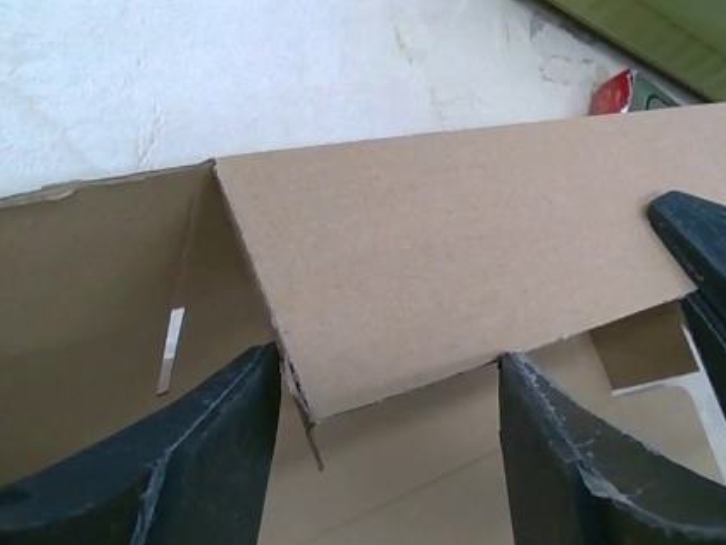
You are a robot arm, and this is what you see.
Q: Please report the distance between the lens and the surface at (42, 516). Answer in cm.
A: 6.6 cm
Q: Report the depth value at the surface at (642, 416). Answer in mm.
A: 398 mm
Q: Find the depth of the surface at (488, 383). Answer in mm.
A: 359 mm
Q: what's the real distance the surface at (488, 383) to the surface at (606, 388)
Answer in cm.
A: 8.5 cm
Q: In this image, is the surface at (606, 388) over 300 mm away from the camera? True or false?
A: true
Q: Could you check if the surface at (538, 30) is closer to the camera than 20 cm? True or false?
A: false
